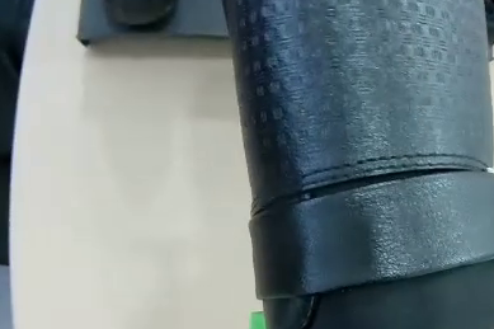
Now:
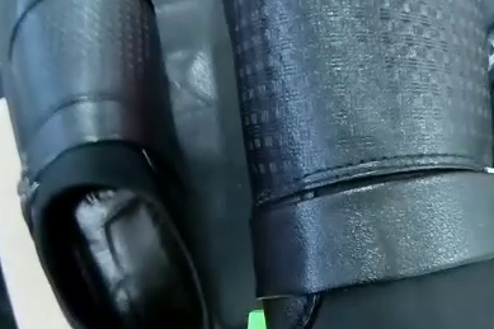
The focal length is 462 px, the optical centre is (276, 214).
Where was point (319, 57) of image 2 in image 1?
moved
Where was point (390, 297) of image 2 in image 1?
moved
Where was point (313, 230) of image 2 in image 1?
moved
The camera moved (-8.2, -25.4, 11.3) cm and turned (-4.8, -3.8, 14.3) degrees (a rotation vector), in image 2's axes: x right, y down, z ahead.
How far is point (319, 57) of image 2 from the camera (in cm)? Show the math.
Same point in image 1: it moved, so can't triangulate
Depth by eye ≈ 9.5 cm
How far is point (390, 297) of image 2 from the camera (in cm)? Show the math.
Same point in image 1: it moved, so can't triangulate
Depth by eye ≈ 9.3 cm
